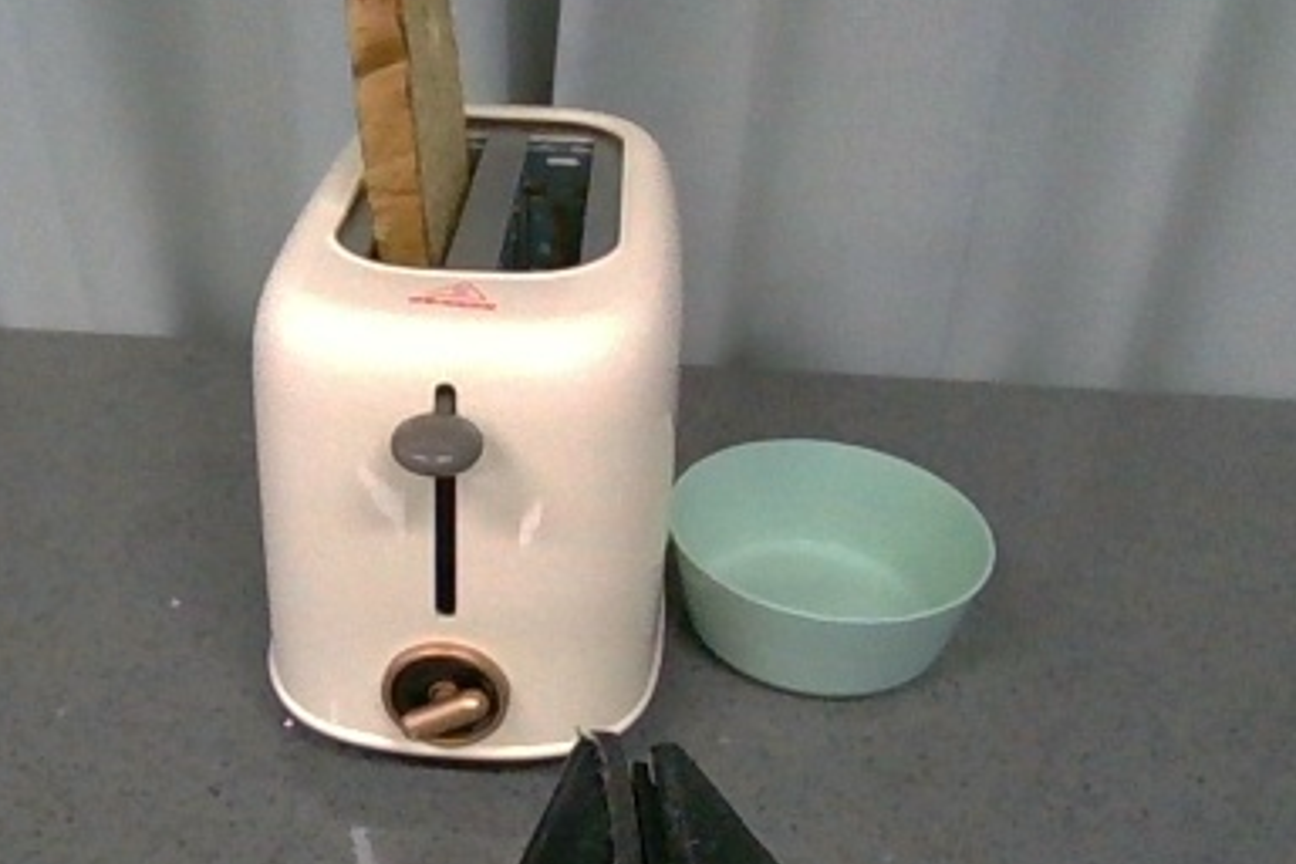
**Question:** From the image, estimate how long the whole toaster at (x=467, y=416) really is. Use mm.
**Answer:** 193 millimeters

